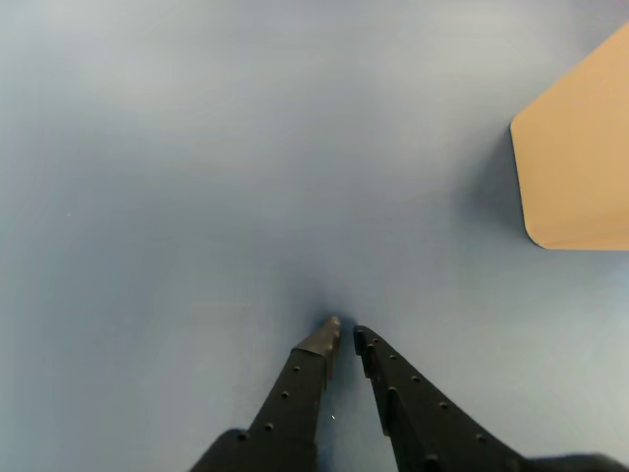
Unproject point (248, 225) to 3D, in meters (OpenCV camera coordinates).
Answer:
(-0.032, -0.006, 0.130)

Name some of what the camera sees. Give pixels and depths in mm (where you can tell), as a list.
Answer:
- bare blue-grey table (198, 197): 132 mm
- tin (575, 158)

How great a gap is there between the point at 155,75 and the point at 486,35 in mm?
191

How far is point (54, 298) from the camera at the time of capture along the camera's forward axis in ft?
0.421

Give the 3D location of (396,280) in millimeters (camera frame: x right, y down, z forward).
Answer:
(47, 24, 128)

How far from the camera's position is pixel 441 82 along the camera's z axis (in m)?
0.135

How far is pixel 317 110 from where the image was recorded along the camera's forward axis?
13.5 centimetres

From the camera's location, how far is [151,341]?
126 millimetres

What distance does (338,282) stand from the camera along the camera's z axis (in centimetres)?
12.8

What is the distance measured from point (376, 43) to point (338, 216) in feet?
0.336

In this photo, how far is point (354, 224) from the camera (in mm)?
130

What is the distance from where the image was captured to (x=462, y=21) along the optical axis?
0.449ft

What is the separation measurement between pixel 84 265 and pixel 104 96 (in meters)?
0.097

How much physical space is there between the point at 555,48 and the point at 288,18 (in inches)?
6.19

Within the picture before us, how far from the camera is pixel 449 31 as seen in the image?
137 mm
